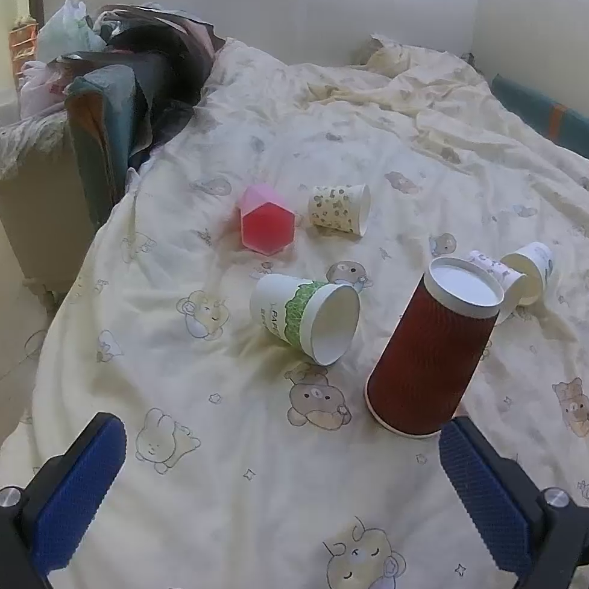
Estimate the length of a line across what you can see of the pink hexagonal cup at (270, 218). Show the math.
Physical size ≈ 6.3 cm
Opposite edges: (240, 221), (294, 217)
Size in the image = √((294 - 240)² + (221 - 217)²) = 54 px
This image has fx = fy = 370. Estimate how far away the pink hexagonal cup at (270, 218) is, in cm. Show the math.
Depth = focal length × physical size / size in the image = 370 × 6.3 / 54 = 43.2 cm
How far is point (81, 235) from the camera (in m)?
0.798
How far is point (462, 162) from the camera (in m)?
0.712
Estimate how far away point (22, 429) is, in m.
0.246
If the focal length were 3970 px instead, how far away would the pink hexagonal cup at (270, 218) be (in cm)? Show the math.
Depth = focal length × physical size / size in the image = 3970 × 6.3 / 54 = 463.2 cm
